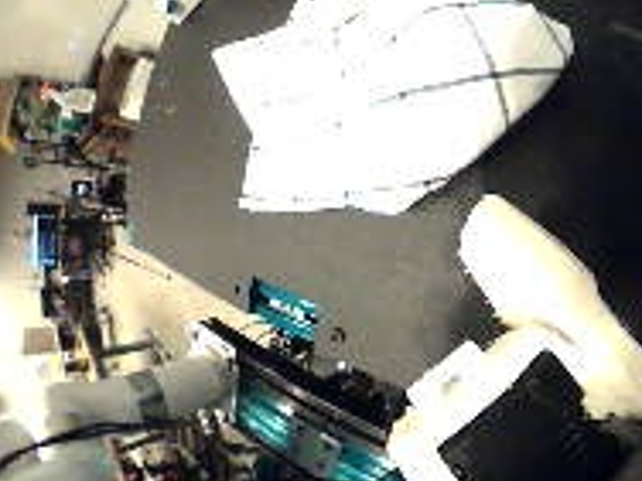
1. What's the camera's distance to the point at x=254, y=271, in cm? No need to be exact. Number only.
28
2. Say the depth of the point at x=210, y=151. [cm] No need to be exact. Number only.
34
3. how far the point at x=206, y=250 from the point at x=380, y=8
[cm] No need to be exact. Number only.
33
